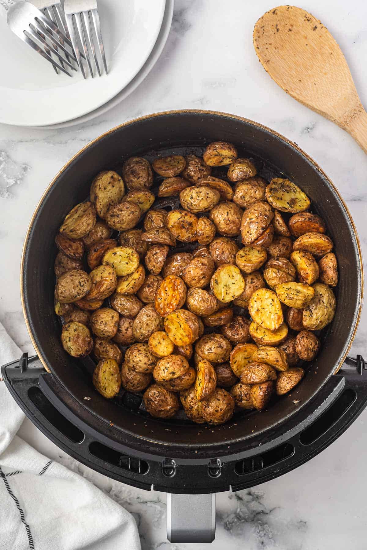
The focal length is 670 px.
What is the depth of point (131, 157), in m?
0.512
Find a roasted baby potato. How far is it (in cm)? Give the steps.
Pixel: (106, 191)
Edges: (99, 217), (112, 170)
Size in the image = √((112 − 99)² + (217 − 170)²) = 49 px
Actual size ≈ 3.6 cm
Distance from the camera = focal length × actual size ÷ size in the image = 670 × 3.6 ÷ 49 = 49.2 cm
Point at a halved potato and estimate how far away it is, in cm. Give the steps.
Pixel: (286, 196)
Edges: (267, 186), (308, 207)
Size in the image = √((308 − 267)² + (207 − 186)²) = 46 px
Actual size ≈ 3.4 cm
Distance from the camera = focal length × actual size ÷ size in the image = 670 × 3.4 ÷ 46 = 49.5 cm
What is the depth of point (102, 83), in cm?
50.6
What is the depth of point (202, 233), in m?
0.494
